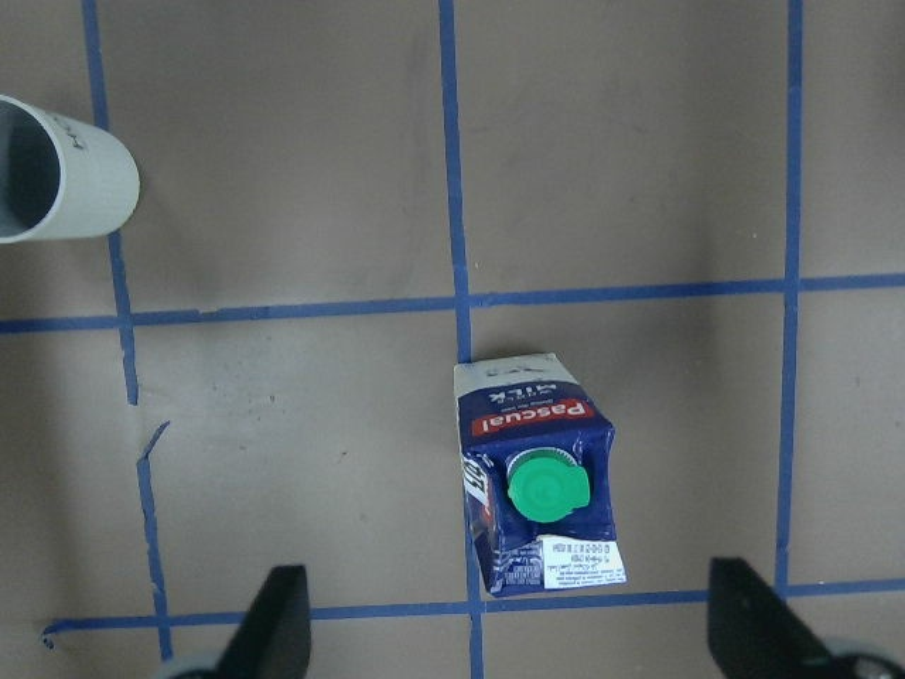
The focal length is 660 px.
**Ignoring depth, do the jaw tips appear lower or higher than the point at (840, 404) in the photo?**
lower

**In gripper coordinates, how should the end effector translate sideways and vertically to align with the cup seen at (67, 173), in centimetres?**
left: 23.3 centimetres and up: 12.8 centimetres

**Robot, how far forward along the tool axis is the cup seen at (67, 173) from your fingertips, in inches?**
8.9 inches

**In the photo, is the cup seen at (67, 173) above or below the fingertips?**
above

